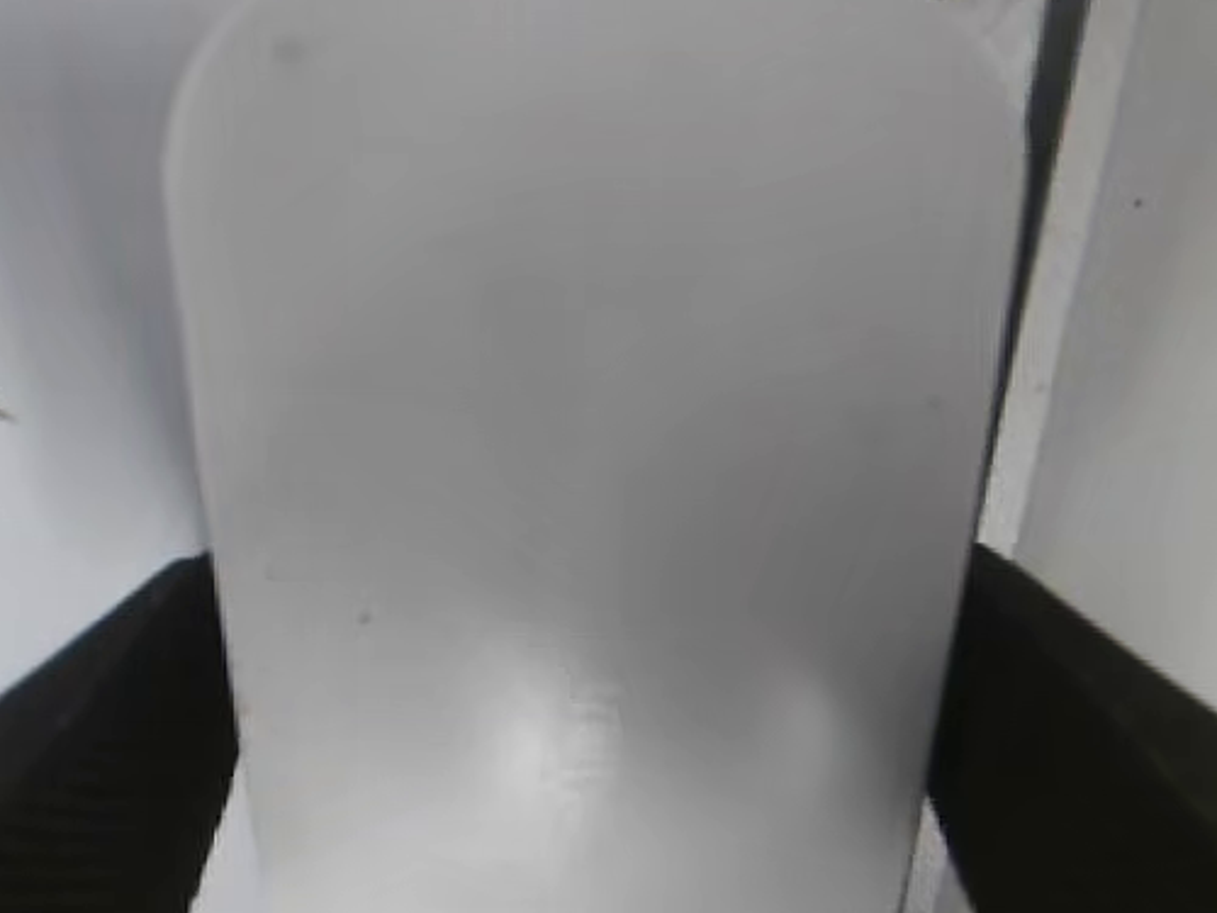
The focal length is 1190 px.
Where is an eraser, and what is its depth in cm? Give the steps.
Pixel: (585, 402)
Endpoints: (203, 482), (979, 482)
Apparent span = 979 - 203 = 776 px
Physical span ~ 6.4 cm
Distance = focal length * physical span / apparent span = 1190 * 6.4 / 776 = 9.8 cm
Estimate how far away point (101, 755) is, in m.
0.089
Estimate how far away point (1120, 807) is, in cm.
8.1
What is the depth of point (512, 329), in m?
0.093
